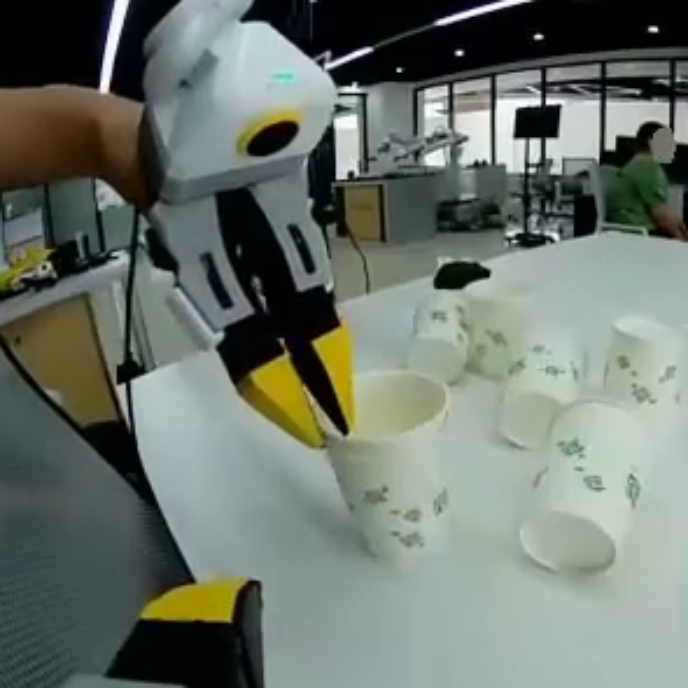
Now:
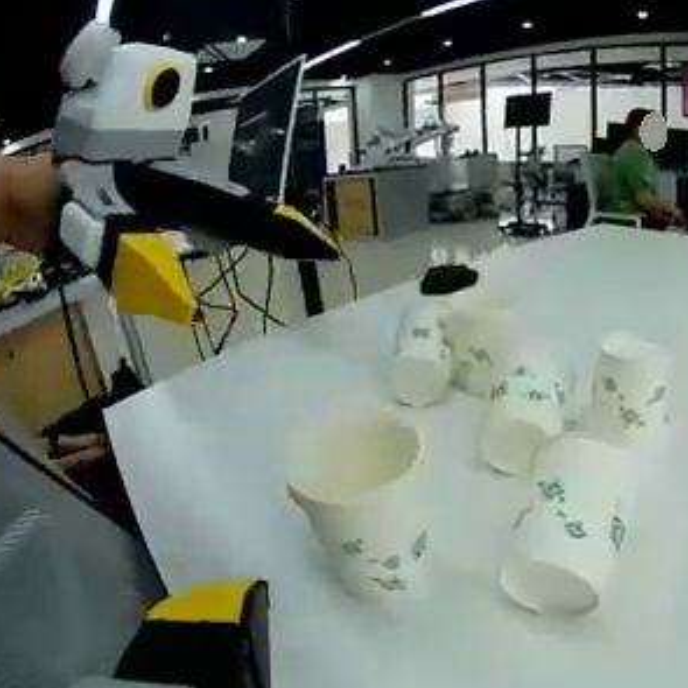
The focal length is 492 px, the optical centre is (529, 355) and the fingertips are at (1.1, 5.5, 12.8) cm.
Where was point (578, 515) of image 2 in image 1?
[597, 470]
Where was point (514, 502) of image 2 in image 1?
[531, 467]
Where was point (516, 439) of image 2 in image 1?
[533, 412]
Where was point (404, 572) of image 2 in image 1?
[424, 527]
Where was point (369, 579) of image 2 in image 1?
[389, 533]
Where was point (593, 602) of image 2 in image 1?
[609, 559]
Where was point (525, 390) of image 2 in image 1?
[542, 365]
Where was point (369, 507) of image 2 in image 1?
[395, 452]
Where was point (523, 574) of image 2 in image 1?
[541, 529]
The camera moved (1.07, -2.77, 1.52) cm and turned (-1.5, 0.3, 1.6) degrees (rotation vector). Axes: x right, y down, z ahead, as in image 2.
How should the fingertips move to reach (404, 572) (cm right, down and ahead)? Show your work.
Match in image 1: (424, 527)
Lens distortion: too large to triangulate
Depth ≈ 24.1 cm
Right of the camera ≈ -6.7 cm
Down from the camera ≈ 11.7 cm
Offset = (right, down, depth) - fingertips = (-6.7, 11.7, 24.1) - (1.1, 5.5, 12.8) = (-7.8, 6.2, 11.3) cm
Between the fingers? no
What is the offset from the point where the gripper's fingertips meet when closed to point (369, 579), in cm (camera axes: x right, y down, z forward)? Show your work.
Match in image 1: (389, 533)
Lens distortion: too large to triangulate
Depth ≈ 23.4 cm
Right of the camera ≈ -8.5 cm
Down from the camera ≈ 12.0 cm
Offset = (right, down, depth) - fingertips = (-8.5, 12.0, 23.4) - (1.1, 5.5, 12.8) = (-9.6, 6.5, 10.6) cm
Between the fingers? no
